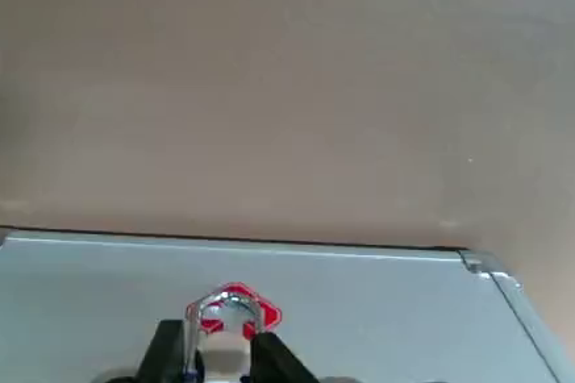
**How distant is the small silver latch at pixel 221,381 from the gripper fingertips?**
1.0 centimeters

